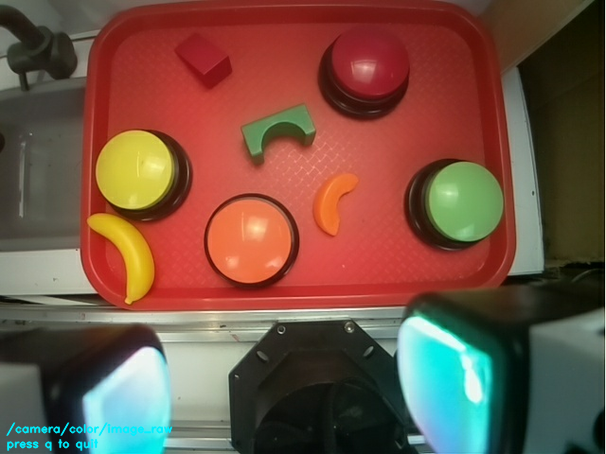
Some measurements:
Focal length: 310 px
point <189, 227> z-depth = 310 mm
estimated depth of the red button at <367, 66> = 284 mm
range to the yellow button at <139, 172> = 282 mm
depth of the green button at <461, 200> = 278 mm
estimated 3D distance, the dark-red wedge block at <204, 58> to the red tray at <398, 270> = 289 mm
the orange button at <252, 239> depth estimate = 276 mm
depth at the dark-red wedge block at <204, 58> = 309 mm
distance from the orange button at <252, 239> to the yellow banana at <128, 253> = 120 mm
